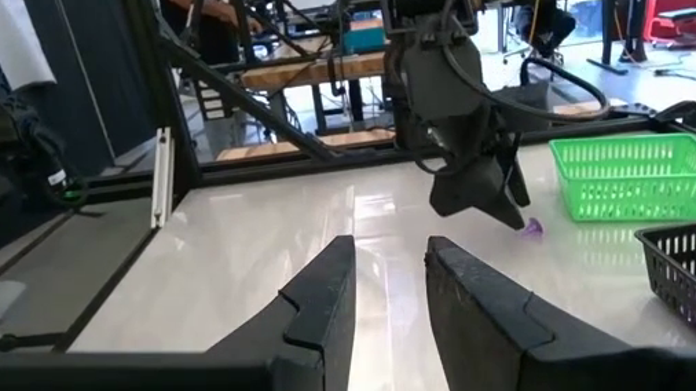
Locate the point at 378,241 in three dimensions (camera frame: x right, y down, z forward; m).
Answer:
(0.034, 0.050, 0.494)

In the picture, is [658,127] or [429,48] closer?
[429,48]

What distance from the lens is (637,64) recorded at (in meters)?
3.834

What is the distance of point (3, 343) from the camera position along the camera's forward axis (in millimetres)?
1754

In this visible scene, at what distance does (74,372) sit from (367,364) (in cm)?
32.6

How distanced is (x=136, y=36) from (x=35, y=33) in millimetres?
2750

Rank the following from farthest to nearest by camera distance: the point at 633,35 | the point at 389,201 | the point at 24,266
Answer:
the point at 633,35 → the point at 24,266 → the point at 389,201

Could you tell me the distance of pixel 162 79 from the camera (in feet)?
2.085

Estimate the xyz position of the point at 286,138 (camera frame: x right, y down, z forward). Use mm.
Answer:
(-91, -86, 673)

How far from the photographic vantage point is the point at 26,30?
2.642m

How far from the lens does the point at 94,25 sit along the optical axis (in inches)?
124.91

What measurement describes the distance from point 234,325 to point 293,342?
1.204ft

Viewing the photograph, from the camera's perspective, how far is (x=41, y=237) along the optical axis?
258.8cm

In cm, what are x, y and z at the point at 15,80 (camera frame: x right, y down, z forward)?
(-192.6, -66.7, 259.5)

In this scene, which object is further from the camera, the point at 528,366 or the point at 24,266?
the point at 24,266

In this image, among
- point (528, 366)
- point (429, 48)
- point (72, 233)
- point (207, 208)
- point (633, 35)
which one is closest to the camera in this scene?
point (528, 366)

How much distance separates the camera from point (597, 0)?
3.993 meters

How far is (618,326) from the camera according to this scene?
332mm

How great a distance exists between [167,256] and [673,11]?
16.425 feet

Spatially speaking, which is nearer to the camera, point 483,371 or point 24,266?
point 483,371

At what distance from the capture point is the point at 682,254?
13.72 inches

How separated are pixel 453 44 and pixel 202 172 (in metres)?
0.504

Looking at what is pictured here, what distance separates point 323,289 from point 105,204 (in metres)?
0.754
